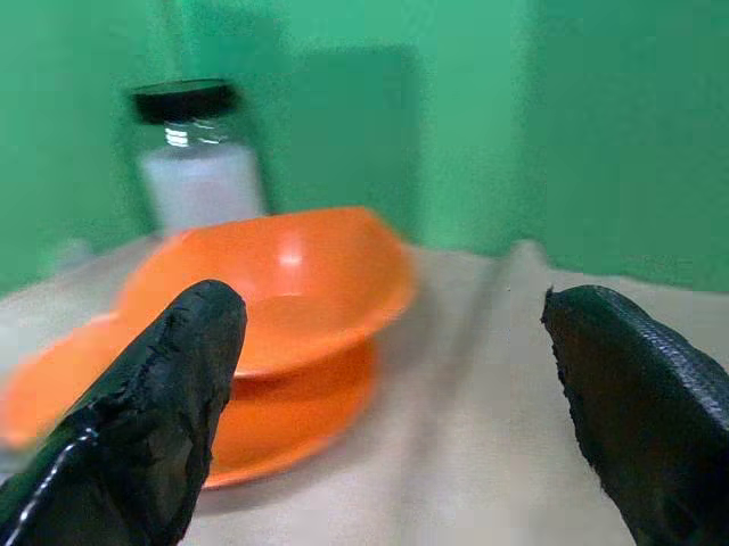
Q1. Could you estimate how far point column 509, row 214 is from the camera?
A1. About 38.7 centimetres.

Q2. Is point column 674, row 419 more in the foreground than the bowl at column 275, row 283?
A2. Yep.

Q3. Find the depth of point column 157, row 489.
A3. About 6.3 centimetres.

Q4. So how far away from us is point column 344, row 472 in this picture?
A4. About 23.0 centimetres.

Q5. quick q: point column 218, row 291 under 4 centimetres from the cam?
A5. Nope.

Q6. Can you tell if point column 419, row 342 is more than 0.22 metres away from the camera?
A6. Yep.

